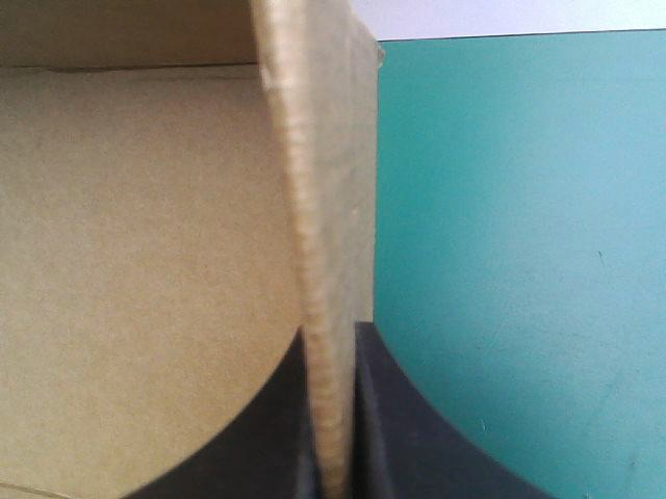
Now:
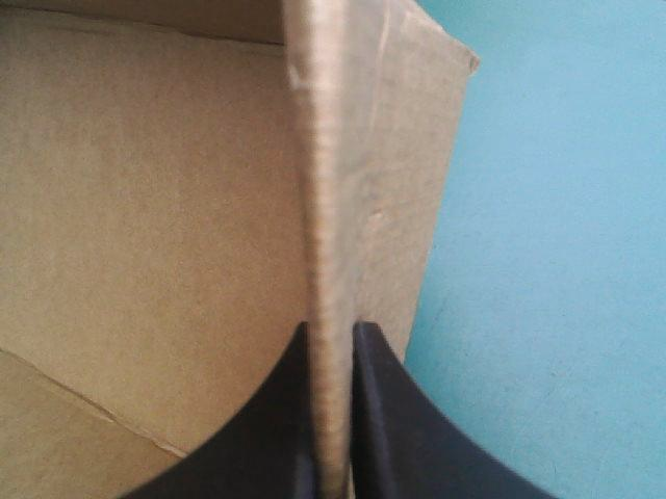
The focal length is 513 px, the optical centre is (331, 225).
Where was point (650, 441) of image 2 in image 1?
[559, 390]
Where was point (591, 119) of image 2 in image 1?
[499, 140]
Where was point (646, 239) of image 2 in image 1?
[546, 227]
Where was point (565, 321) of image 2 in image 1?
[486, 302]
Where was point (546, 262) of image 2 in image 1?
[470, 257]
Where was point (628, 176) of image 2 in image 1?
[529, 179]
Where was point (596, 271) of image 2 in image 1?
[508, 259]
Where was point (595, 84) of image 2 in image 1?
[501, 113]
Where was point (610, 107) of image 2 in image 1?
[513, 128]
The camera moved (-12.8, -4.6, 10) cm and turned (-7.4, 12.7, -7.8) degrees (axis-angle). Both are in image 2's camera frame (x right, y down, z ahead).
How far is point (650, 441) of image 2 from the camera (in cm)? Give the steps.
Same point in image 1: (559, 390)
Lens distortion: small
Corrected for the turn = (559, 390) rotated by (7.4, -12.7, 7.8) degrees = (411, 330)
Parallax in x = 411 - 650 = -239 px
Pixels from centre = 411 - 331 = 80 px
Depth = (focal length * move right - pixels from centre * move ahead) / parallax = (513 * (-12.8) - 80 * 10) / (-239) = (-6566.4 - 800) / (-239) = -7366.4 / (-239) = 30.8 cm
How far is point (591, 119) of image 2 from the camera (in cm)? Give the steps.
Same point in image 1: (499, 140)
Lens distortion: small
Corrected for the turn = (499, 140) rotated by (7.4, -12.7, 7.8) degrees = (397, 92)
Parallax in x = 397 - 591 = -194 px
Pixels from centre = 397 - 331 = 66 px
Depth = (focal length * move right - pixels from centre * move ahead) / parallax = (513 * (-12.8) - 66 * 10) / (-194) = (-6566.4 - 660) / (-194) = -7226.4 / (-194) = 37.2 cm
